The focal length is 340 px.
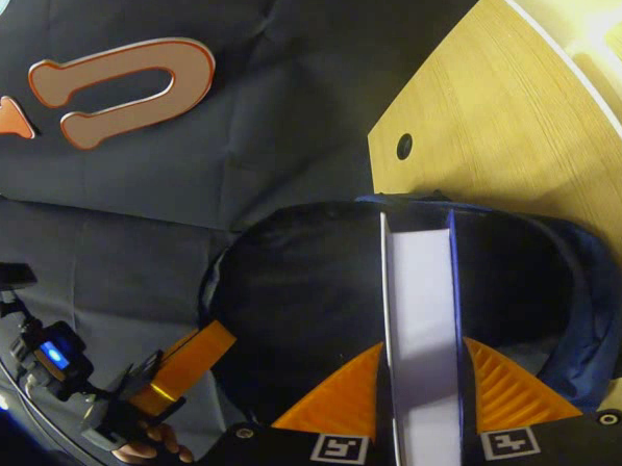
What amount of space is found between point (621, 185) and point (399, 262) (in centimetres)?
24.6

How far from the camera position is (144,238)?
2.520 feet

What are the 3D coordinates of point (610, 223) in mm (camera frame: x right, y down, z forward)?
(262, -4, 215)

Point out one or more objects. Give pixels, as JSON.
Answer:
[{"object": "blue fabric schoolbag", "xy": [575, 300]}]

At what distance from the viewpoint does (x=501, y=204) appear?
35.6 centimetres

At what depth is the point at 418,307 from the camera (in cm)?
12.8

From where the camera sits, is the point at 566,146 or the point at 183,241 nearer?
the point at 566,146

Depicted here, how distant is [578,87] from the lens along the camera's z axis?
234mm

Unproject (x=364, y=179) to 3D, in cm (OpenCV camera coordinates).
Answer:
(12.4, -14.4, 78.8)

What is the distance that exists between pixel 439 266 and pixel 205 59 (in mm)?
477

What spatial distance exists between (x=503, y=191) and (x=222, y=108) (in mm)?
489

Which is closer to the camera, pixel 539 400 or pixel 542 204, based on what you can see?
pixel 539 400

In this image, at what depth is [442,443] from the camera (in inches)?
4.07

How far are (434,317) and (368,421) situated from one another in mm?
58

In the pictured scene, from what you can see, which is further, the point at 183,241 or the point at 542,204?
the point at 183,241

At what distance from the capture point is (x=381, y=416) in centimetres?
8.8

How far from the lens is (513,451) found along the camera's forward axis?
0.172 ft

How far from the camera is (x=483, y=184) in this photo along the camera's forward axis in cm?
38.7
